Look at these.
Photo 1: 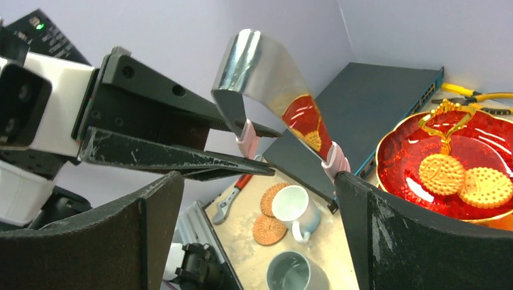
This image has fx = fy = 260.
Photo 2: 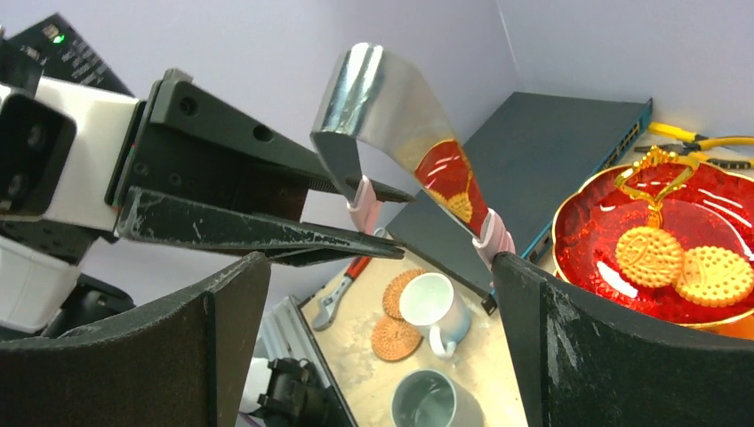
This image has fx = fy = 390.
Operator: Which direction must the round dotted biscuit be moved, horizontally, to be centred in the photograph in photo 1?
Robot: Left.
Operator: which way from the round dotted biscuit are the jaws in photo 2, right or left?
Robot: Left.
